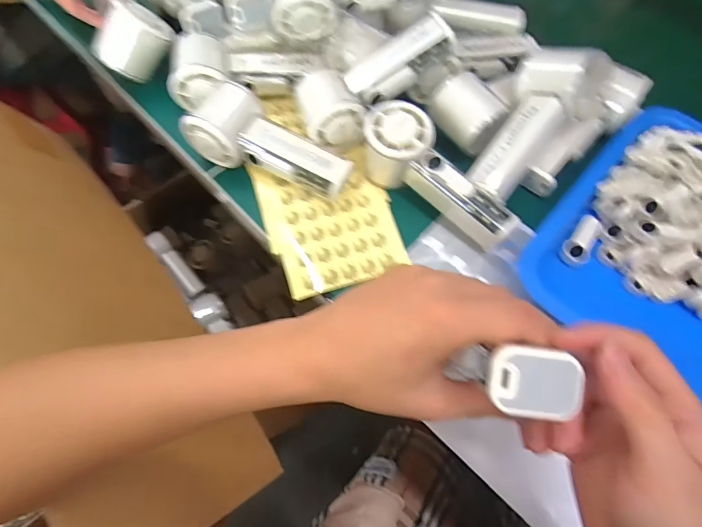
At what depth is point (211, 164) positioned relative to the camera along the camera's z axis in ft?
1.316

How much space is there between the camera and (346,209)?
38.7cm

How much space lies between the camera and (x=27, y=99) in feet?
2.902

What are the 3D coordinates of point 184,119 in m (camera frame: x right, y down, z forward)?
(-0.148, -0.128, 0.365)

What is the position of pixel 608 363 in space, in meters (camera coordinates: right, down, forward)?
(0.120, 0.047, 0.193)

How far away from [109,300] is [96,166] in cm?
104.2

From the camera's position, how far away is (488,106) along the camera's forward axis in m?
0.371

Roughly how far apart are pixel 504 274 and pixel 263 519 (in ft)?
2.553

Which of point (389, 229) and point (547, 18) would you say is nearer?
point (389, 229)

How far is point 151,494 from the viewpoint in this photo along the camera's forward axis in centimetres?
25.7

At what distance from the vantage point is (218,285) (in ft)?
2.572

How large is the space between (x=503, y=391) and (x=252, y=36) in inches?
16.44

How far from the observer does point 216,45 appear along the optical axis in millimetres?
412

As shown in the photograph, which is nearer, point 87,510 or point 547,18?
point 87,510

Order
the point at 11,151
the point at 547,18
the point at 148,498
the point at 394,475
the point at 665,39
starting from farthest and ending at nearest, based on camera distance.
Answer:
1. the point at 547,18
2. the point at 665,39
3. the point at 394,475
4. the point at 11,151
5. the point at 148,498

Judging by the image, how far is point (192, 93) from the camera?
1.307ft

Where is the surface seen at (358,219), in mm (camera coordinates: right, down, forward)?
(7, -40, 377)

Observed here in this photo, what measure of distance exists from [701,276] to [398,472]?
36.4 cm

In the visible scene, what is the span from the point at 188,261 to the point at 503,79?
625mm

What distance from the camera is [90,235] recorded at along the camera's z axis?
38.7cm

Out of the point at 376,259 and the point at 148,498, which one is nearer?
the point at 148,498

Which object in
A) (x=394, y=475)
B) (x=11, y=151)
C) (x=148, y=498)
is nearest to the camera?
(x=148, y=498)

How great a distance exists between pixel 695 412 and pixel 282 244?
29.5 centimetres
